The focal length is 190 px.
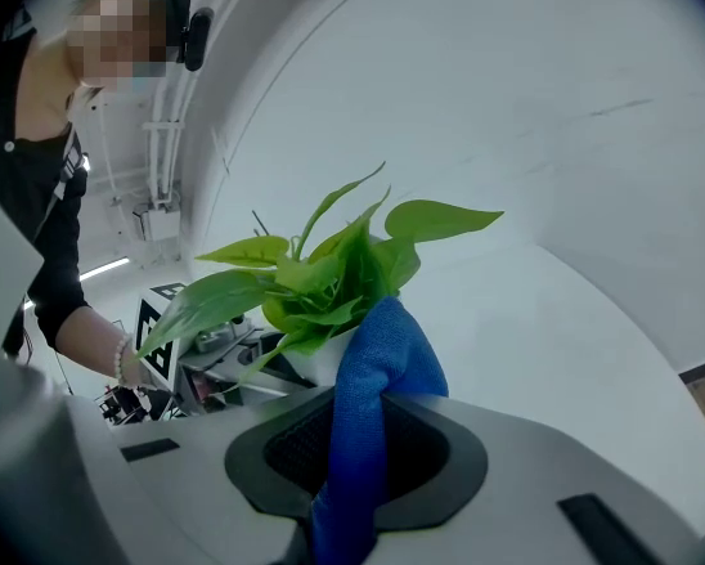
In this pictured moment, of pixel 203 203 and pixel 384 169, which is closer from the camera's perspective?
pixel 384 169

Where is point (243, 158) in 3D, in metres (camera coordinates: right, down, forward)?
(-0.806, -0.901, 1.208)

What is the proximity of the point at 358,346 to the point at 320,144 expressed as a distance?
96.6 centimetres

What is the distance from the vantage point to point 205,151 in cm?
164.7

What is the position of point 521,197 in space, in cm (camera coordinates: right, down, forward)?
(48.1, -24.9, 42.0)

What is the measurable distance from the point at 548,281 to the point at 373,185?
65.1cm

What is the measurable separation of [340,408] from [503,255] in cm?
64.9

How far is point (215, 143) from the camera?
4.599 feet

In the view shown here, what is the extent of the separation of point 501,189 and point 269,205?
122.0cm

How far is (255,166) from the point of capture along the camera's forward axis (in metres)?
1.145

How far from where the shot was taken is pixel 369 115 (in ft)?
2.000

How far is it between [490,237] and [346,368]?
2.077ft

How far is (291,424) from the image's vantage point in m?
0.063

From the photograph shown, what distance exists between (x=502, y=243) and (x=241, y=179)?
5.510ft

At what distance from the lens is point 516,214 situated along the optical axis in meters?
0.445

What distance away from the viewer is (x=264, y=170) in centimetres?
109.7

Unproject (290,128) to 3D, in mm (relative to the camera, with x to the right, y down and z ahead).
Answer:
(-340, -813, 861)

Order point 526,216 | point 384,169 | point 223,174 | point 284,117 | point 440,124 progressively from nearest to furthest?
point 526,216 < point 440,124 < point 384,169 < point 284,117 < point 223,174

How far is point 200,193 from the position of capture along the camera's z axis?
2031mm

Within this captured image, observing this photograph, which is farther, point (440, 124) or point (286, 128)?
point (286, 128)

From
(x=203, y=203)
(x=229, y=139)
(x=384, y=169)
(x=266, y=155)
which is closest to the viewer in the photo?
(x=384, y=169)

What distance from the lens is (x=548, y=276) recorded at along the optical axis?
0.257 metres

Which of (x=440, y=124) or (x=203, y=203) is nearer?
(x=440, y=124)
